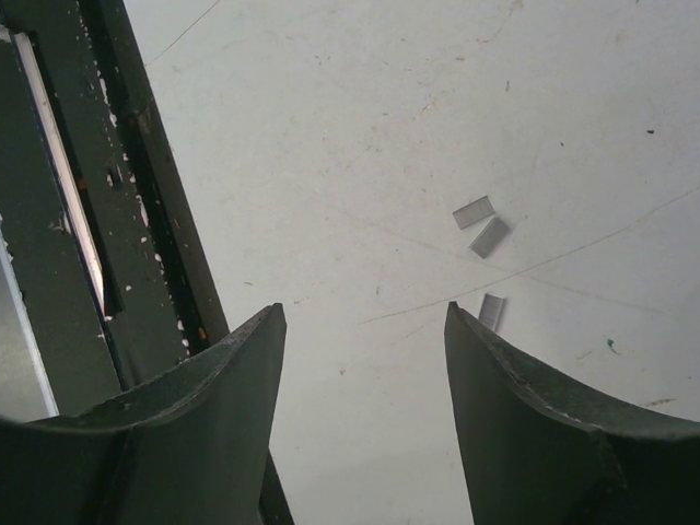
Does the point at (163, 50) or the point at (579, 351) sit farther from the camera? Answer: point at (163, 50)
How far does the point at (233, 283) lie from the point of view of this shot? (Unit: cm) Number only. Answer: 35.1
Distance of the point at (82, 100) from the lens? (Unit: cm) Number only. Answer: 36.9
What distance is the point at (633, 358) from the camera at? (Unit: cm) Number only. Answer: 30.2
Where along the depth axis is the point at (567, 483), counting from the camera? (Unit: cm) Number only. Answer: 5.9
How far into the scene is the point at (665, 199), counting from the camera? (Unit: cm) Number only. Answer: 29.7
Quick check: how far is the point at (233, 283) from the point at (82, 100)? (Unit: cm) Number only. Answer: 18.6
